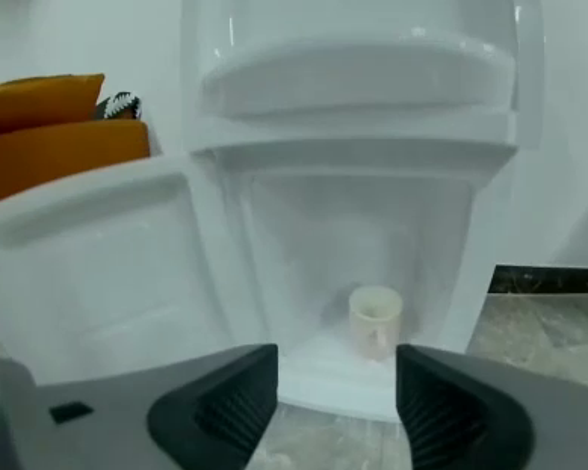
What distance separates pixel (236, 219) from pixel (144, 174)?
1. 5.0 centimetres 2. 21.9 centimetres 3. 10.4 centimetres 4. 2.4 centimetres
3
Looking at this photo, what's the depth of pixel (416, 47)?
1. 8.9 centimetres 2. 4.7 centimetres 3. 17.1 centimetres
1
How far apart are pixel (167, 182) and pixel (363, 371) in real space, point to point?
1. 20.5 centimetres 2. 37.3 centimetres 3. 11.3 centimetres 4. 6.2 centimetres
2
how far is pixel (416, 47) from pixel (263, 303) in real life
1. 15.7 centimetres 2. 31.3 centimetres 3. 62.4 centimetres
2
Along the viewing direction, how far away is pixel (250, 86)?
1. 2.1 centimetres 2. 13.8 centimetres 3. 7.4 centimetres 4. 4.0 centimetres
2
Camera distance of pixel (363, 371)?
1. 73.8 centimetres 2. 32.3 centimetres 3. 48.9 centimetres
2
